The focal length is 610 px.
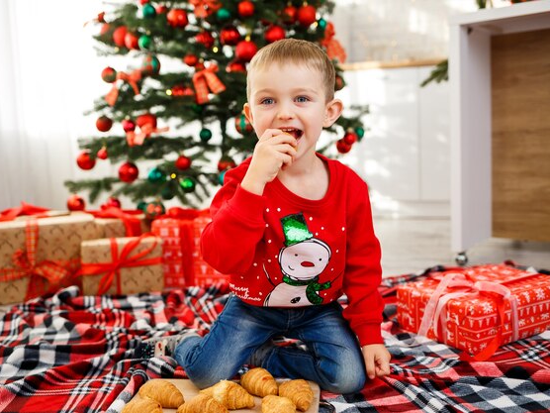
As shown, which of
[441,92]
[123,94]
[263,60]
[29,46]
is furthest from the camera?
[441,92]

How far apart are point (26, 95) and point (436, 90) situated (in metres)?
1.99

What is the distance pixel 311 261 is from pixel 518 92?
4.74 ft

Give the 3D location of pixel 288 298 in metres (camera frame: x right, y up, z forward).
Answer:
(0.02, -0.16, 1.04)

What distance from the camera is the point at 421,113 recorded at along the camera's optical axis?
10.5ft

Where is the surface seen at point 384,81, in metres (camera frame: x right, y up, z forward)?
(0.58, 0.66, 3.23)

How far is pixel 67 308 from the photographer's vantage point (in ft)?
5.21

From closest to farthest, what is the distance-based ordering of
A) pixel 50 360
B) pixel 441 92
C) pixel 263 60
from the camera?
pixel 263 60 → pixel 50 360 → pixel 441 92

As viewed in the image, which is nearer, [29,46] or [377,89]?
[29,46]

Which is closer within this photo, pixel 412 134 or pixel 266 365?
pixel 266 365

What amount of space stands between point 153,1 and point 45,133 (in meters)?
0.80

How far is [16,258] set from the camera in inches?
68.1

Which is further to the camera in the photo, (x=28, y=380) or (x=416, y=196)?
(x=416, y=196)

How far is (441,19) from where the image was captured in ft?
12.2

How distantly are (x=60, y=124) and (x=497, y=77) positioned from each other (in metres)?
1.71

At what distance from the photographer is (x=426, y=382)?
3.41ft

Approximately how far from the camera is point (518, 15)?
5.91 ft

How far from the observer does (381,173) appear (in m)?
3.32

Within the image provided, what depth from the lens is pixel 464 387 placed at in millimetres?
1021

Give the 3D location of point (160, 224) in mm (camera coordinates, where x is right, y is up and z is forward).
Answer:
(-353, -55, 1875)

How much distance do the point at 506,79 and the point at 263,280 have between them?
150 centimetres

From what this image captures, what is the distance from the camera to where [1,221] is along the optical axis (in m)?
1.83

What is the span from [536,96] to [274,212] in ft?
4.81
